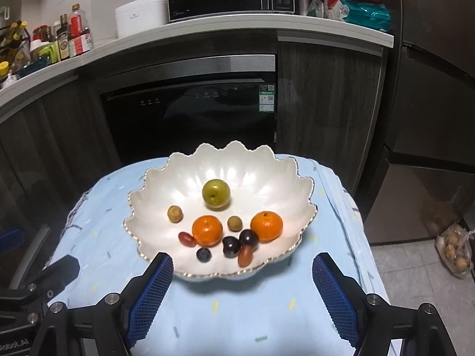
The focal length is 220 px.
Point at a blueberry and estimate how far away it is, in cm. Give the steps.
Location: (231, 243)
Opposite edges: (231, 236), (232, 257)
Size in the image = √((232 - 231)² + (257 - 236)²) = 21 px
Real size ≈ 2.9 cm
Depth = focal length · real size / size in the image = 220 · 2.9 / 21 = 30.4 cm
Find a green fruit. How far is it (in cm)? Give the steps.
Location: (215, 189)
Opposite edges: (216, 178), (216, 208)
Size in the image = 208 - 178 = 30 px
Real size ≈ 4.8 cm
Depth = focal length · real size / size in the image = 220 · 4.8 / 30 = 35.2 cm
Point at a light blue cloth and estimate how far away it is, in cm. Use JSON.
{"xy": [257, 341], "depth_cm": 20.7}
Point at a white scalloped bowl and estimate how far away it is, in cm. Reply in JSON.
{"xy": [261, 182], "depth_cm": 39.3}
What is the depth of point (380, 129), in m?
0.57
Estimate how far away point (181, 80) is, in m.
0.54
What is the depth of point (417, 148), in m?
0.50
